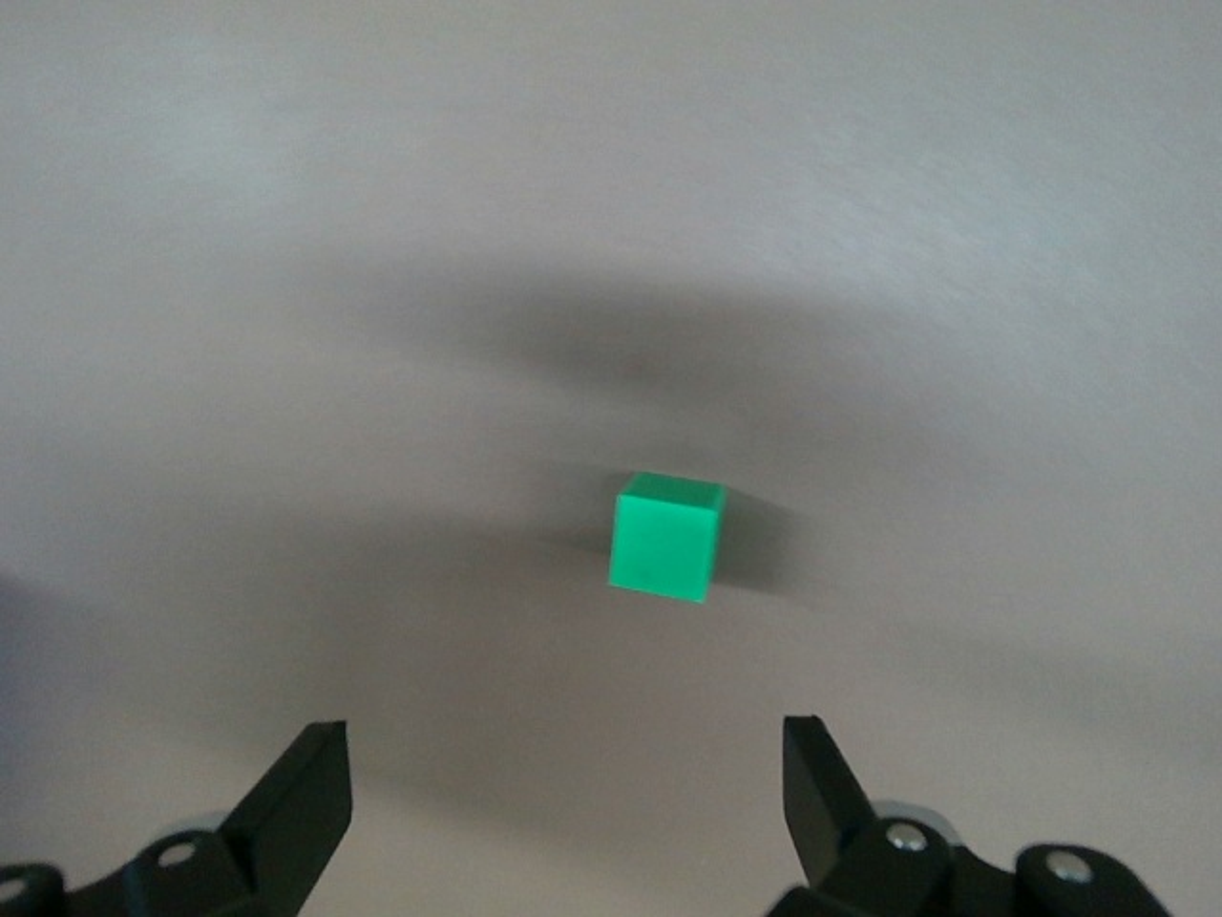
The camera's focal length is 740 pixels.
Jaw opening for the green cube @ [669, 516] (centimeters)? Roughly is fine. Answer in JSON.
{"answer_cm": 4}
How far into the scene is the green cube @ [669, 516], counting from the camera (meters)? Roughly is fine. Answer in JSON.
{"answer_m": 0.26}
